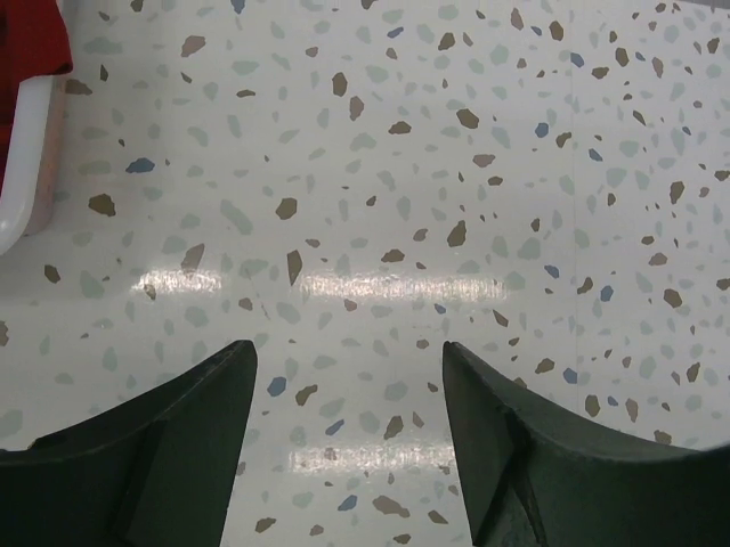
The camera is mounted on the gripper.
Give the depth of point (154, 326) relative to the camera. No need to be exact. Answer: It's roughly 32 centimeters from the lens.
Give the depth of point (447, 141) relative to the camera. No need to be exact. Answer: It's roughly 38 centimeters from the lens.
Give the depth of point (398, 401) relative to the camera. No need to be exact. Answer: It's roughly 35 centimeters from the lens.
